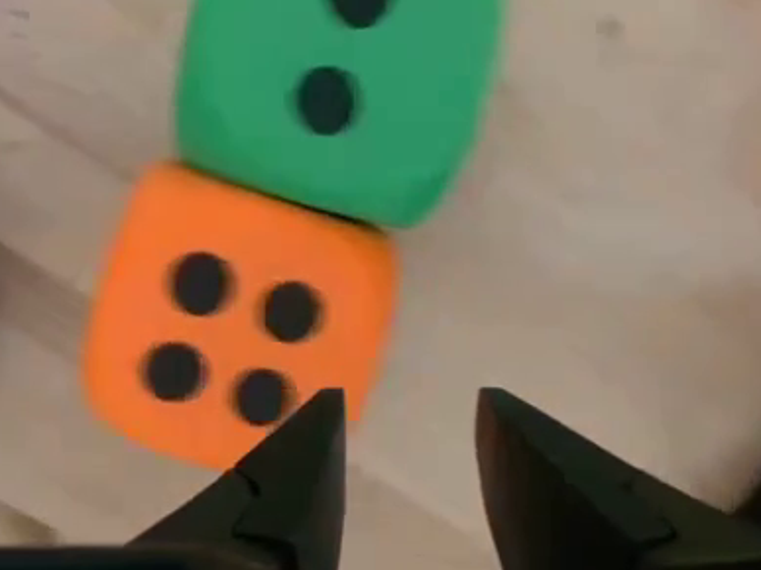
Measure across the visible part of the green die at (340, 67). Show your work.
True size ≈ 7.2 cm
Edges: (188, 34), (484, 98)
Apparent size = sqrt((484 - 188)^2 + (98 - 34)^2) = 303 px
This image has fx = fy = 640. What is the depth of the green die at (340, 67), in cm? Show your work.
Distance = focal length * true size / apparent size = 640 * 7.2 / 303 = 15.2 cm
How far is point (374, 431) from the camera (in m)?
0.27
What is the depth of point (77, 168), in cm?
22.9
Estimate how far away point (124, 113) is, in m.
0.23
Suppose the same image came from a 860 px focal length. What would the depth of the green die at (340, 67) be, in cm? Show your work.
Distance = focal length * true size / apparent size = 860 * 7.2 / 303 = 20.4 cm
